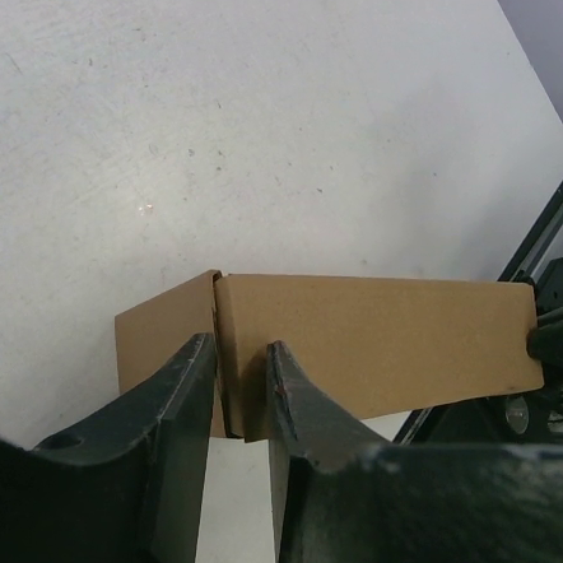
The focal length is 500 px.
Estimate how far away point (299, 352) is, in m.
0.16
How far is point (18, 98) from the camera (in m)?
0.22
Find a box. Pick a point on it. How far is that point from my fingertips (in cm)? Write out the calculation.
Where the fingertips would meet: at (237, 350), depth ≈ 14.9 cm
Box: at (389, 344), depth ≈ 17.9 cm
Ahead = object depth - fingertip depth = 17.9 - 14.9 = 3.0 cm
Right of the fingertips ≈ 5.3 cm
Down from the fingertips ≈ 0.2 cm
Total distance = √(ahead² + right² + down²) = √(3.0² + 5.3² + 0.2²) = 6.1 cm
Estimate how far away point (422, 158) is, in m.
0.38
